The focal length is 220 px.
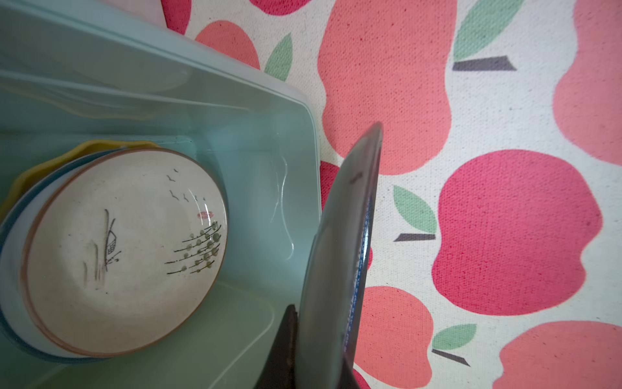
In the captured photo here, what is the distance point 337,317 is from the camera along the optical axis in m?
0.07

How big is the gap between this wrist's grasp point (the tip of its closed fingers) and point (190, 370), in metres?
0.18

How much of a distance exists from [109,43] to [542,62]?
11.24 inches

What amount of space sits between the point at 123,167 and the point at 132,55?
13.8cm

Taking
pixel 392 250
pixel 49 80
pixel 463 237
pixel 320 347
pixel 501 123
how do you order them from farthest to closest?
pixel 392 250
pixel 463 237
pixel 501 123
pixel 49 80
pixel 320 347

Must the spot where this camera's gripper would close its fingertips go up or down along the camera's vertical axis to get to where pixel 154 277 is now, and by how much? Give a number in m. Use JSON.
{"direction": "down", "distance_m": 0.038}

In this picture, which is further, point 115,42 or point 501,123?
point 501,123

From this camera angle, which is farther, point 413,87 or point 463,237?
point 463,237

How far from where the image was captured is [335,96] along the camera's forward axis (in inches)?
9.74

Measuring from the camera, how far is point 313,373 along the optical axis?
0.06 meters

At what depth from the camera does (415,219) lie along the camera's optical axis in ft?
0.85

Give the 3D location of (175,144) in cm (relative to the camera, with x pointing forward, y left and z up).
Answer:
(30.1, 18.1, 5.9)

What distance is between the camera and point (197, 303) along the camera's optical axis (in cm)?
25.7

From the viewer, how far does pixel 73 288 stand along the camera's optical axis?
0.582ft

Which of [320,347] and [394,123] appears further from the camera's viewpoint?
[394,123]

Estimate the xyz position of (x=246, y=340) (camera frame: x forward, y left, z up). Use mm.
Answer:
(231, 63, -149)

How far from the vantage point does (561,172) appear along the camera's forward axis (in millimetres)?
195

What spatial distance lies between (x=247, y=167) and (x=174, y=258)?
135mm

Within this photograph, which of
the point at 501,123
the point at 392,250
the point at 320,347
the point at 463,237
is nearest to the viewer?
the point at 320,347

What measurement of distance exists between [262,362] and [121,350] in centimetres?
12.3

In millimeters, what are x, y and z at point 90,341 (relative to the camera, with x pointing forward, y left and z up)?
(175, 173, -114)

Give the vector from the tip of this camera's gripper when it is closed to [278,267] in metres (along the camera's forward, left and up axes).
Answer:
(0.213, 0.039, -0.051)

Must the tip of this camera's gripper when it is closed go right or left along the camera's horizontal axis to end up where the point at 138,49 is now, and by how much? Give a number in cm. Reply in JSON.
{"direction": "left", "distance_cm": 7.0}

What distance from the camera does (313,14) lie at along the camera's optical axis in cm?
22.8

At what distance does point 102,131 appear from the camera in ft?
0.73

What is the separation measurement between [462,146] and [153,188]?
12.66 inches

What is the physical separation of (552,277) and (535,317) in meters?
0.05
